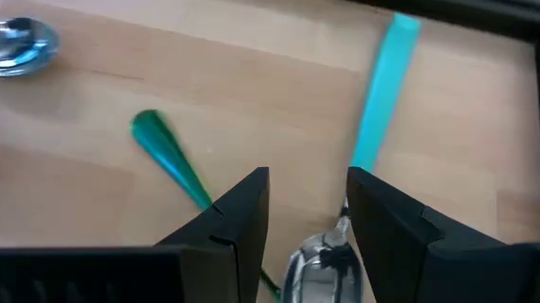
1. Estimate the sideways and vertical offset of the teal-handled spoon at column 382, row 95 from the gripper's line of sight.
right by 4.7 cm, up by 1.1 cm
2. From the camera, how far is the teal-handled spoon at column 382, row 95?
18.6 cm
